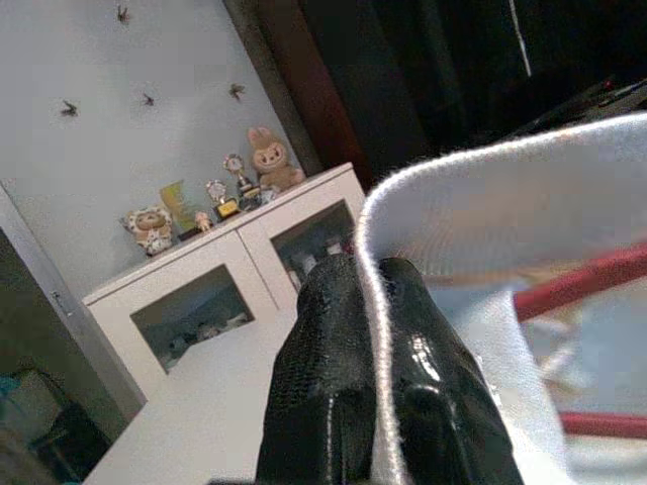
How far away from the viewer does the point at x=352, y=294 sit?
(a) 5.6in
(b) 2.7in
(c) 11.3in
b
please estimate depth for the point at x=54, y=290
(a) 71.4in
(b) 47.3in
(c) 163.3in
(d) 108.0in
b
Find the distance between the point at x=146, y=216 and the point at x=144, y=237.
(a) 5.0in
(b) 2.7in
b
What's the distance to the point at x=146, y=216 from the camera position?
(a) 25.2in
(b) 49.3in
(c) 96.7in
b
Measure the point at x=486, y=165 to the point at x=54, y=290, straight line.
(a) 526.1in
(b) 117.4in
(c) 55.5in
(d) 248.6in
c
I need to know if the point at x=144, y=237 is closer than 30in to the camera.
(a) No
(b) Yes
a
Is the point at x=486, y=165 farther from the camera than the point at x=515, y=283?
(a) Yes
(b) No
b
